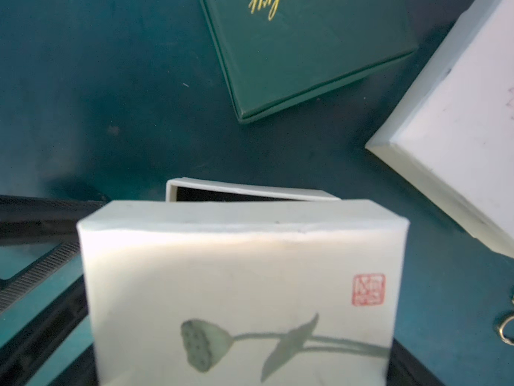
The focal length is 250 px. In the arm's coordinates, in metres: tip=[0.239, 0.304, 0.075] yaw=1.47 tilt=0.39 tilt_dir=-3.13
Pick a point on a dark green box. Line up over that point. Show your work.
Dark green box: at (298, 43)
Spot straight below the gripper: (242, 276)
Gap right in the image ≈ 0.025 m
Gap up in the image ≈ 0.114 m
Image right, in the arm's axes = (cos(yaw), sin(yaw)) = (cos(1.47), sin(1.47)) = (0.101, 0.995)
Image up, in the arm's axes = (-sin(yaw), cos(yaw)) = (-0.995, 0.101)
Move = gap right × image right + gap up × image up = 0.025 × (0.101, 0.995) + 0.114 × (-0.995, 0.101) = (-0.111, 0.036) m
Target = tip + move = (0.239, 0.304) + (-0.111, 0.036) = (0.128, 0.340) m
Length of the move = √((-0.111)² + 0.036²) = 0.117 m
Lined up before moving (within 0.02 m)? 0.117 ≥ 0.02, so no
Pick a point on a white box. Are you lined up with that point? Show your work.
White box: at (488, 137)
Spot straight below the gripper: (242, 276)
Gap right in the image ≈ 0.110 m
Gap up in the image ≈ 0.075 m
Image right, in the arm's axes = (cos(yaw), sin(yaw)) = (cos(1.47), sin(1.47)) = (0.101, 0.995)
Image up, in the arm's axes = (-sin(yaw), cos(yaw)) = (-0.995, 0.101)
Move = gap right × image right + gap up × image up = 0.110 × (0.101, 0.995) + 0.075 × (-0.995, 0.101) = (-0.064, 0.117) m
Target = tip + move = (0.239, 0.304) + (-0.064, 0.117) = (0.175, 0.421) m
Length of the move = √((-0.064)² + 0.117²) = 0.133 m
Lined up (within 0.02 m)? 0.133 ≥ 0.02, so no
